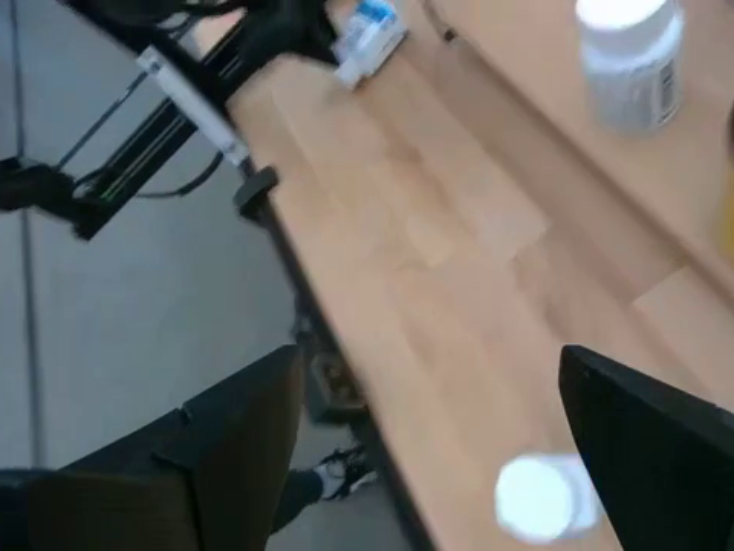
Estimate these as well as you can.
What's the distance from my viewpoint to the white-capped bottle at pixel (548, 492) in cm? No need to be exact. Answer: Roughly 24cm.
How far is the point at (407, 107) from me, looking through this camera in cm? No need to be exact. Answer: Maybe 47cm.
Which of the point at (615, 78) and the point at (210, 262) is at the front, depth-wise? Answer: The point at (615, 78).
Kindly provide the distance between the point at (407, 107) and the white-capped bottle at pixel (548, 492). [cm] No need to be exact. Answer: Estimated: 35cm.
How far from the camera would you say the point at (454, 369) is in cm? No need to be exact. Answer: The point at (454, 369) sits about 37cm away.
What depth does the camera see the point at (676, 515) at in cm? No need to be exact. Answer: 7cm or so.
